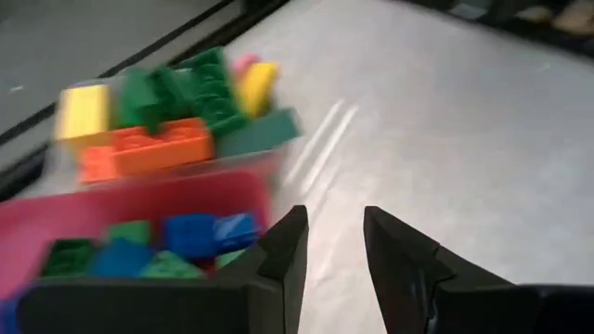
[request] How far is the yellow block at column 84, row 111 away from point column 187, row 86?
[reply] roughly 9.1 centimetres
[request] For this image, determine the depth of the pink tray at column 140, row 199.
[reply] roughly 22.7 centimetres
[request] Depth reading at the orange block at column 149, row 149?
[reply] roughly 21.2 centimetres
[request] From the camera, how far is point column 198, row 102?
[reply] roughly 23.7 centimetres
